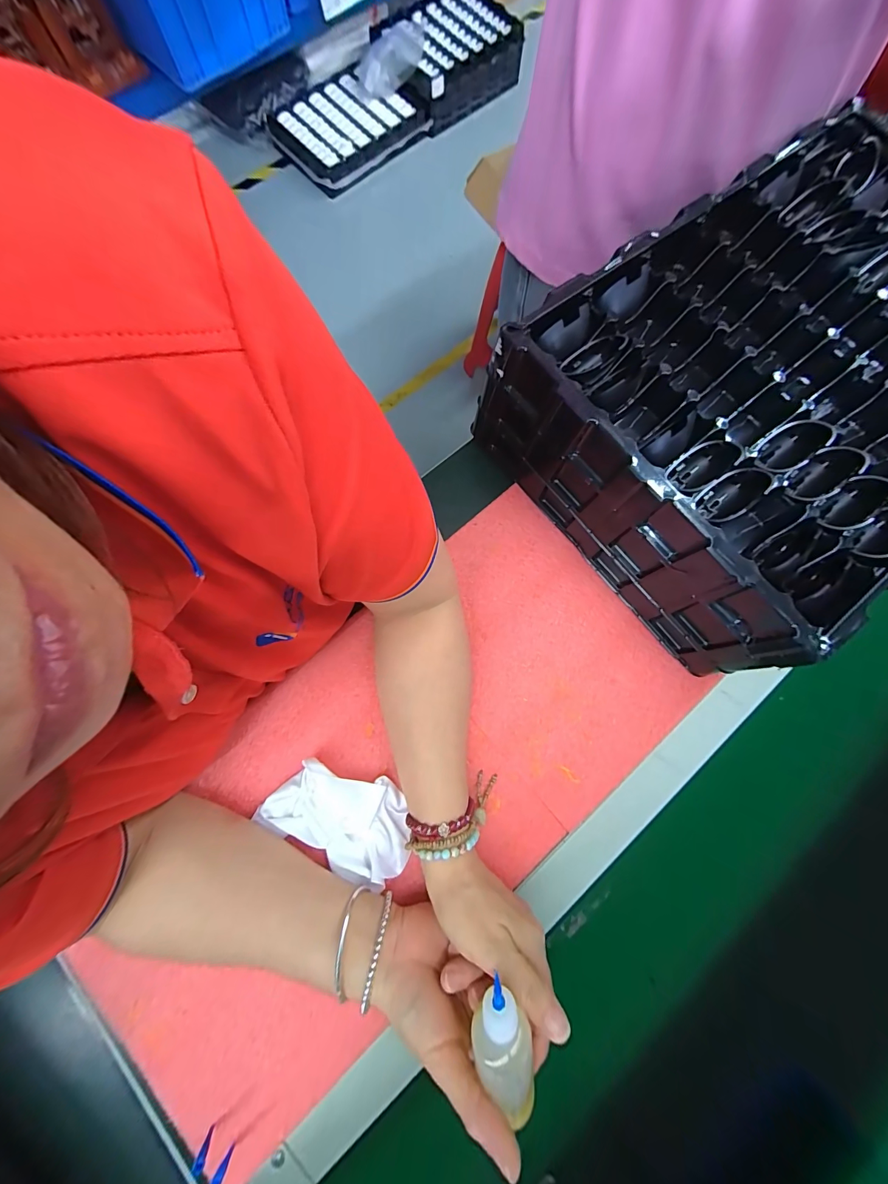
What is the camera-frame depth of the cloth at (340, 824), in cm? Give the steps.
Edge pixels: (280, 786), (405, 866)
Real span parallel to the image plane ≈ 12.4 cm
Span in pixels = √((405 − 280)² + (866 − 786)²) = 148 px
Focal length ≈ 380 px
Distance from the camera = focal length × real span / span in pixels = 380 × 12.4 / 148 = 31.8 cm
